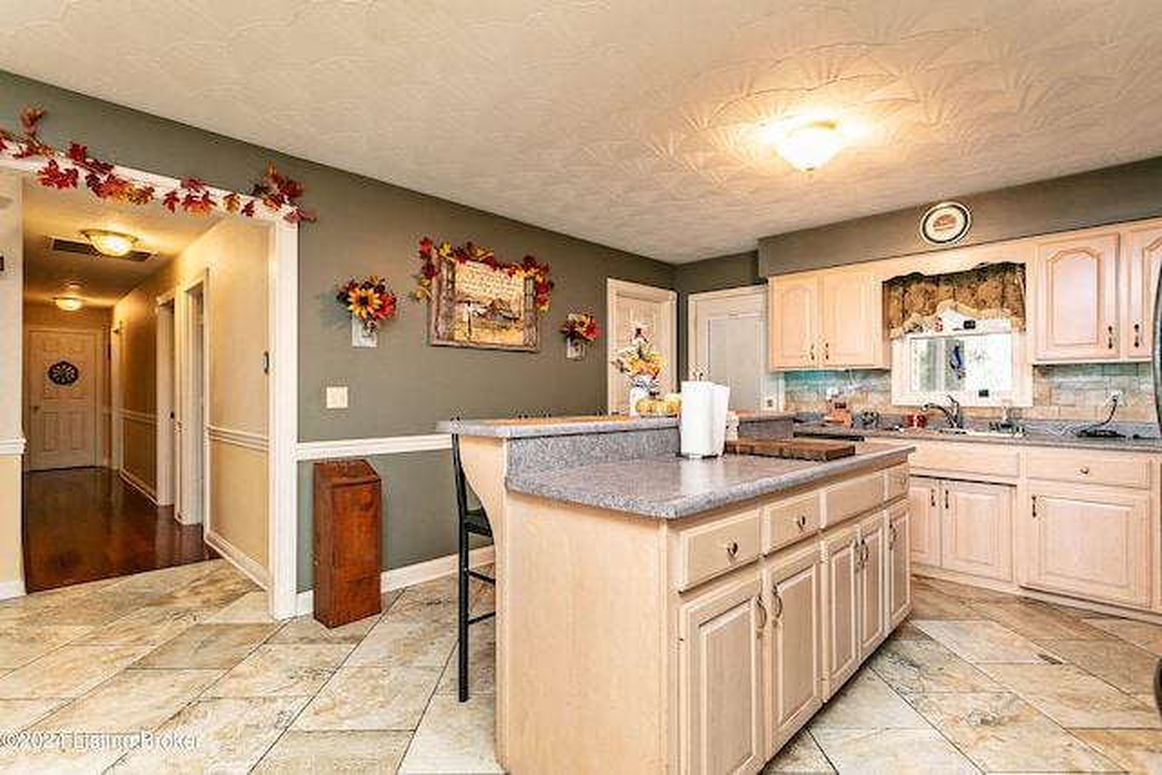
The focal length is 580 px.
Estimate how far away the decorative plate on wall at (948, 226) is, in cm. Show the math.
Endpoints: (919, 222), (972, 222)
True span ≈ 34.0 cm
Span in the image = 972 − 919 = 53 px
Distance = focal length × true span ÷ span in the image = 580 × 34.0 ÷ 53 = 372.1 cm
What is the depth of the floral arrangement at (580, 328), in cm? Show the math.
Endpoints: (560, 329), (599, 329)
True span ≈ 31.5 cm
Span in the image = 599 − 560 = 39 px
Distance = focal length × true span ÷ span in the image = 580 × 31.5 ÷ 39 = 468.5 cm
